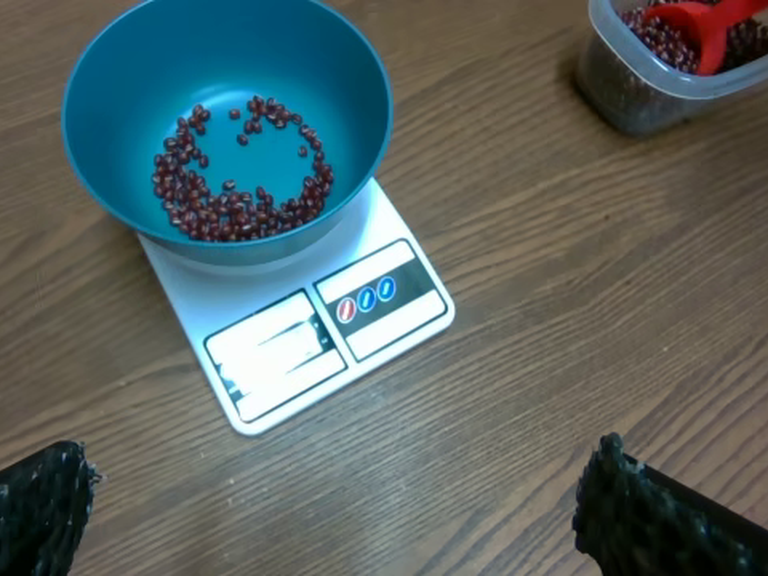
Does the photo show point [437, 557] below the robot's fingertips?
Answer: Yes.
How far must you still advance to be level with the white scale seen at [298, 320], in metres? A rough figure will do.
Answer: Around 0.20 m forward.
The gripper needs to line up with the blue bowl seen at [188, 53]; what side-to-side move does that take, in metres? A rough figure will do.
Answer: It comes to 0.10 m to the left.
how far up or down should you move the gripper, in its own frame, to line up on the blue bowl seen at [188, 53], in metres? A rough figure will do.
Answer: Roughly 0.06 m up.
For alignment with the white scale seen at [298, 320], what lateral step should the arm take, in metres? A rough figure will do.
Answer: 0.03 m to the left to line up with the white scale seen at [298, 320].
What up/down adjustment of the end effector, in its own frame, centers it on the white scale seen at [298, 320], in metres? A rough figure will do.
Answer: The gripper's vertical error to the white scale seen at [298, 320], expressed in its own frame, is 0.08 m down.
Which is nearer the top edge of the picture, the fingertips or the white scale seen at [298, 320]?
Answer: The white scale seen at [298, 320] is nearer the top of the picture than the fingertips.
